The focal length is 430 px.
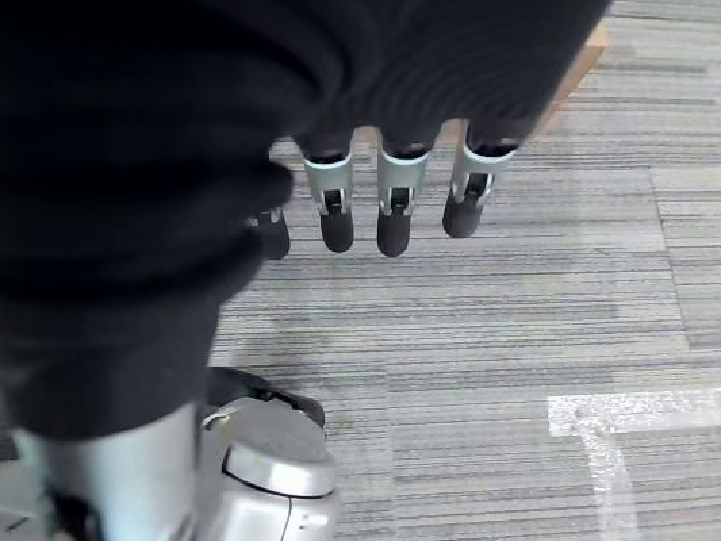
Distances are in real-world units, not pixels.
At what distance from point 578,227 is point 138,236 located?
738 mm

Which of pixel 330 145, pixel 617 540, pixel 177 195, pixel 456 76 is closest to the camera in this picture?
pixel 177 195

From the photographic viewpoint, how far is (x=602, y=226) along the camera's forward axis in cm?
70.2

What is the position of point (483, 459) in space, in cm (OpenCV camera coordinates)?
(16.6, 25.6, 57.3)

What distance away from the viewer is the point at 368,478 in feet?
1.80

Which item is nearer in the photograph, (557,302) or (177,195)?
(177,195)

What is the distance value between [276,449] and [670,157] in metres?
0.80

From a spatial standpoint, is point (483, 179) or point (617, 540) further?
point (617, 540)

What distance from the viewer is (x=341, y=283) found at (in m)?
0.63

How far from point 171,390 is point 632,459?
2.307 ft

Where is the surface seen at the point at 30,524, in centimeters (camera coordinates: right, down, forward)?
(-13.3, 10.2, 15.7)

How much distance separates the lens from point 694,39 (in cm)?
83.2

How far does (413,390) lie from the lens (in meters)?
0.59

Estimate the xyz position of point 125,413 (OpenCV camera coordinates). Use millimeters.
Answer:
(-43, 26, 74)

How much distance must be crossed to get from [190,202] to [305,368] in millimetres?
543

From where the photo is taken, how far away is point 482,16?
70 millimetres

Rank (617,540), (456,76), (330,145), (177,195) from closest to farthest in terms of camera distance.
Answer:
(177,195), (456,76), (330,145), (617,540)

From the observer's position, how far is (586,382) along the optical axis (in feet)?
2.04

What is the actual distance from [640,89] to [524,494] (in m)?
0.69

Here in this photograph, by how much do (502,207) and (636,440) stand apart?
382 millimetres

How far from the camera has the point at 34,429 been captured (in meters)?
0.07

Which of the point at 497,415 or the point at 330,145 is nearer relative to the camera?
the point at 330,145

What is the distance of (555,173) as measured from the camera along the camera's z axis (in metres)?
0.72
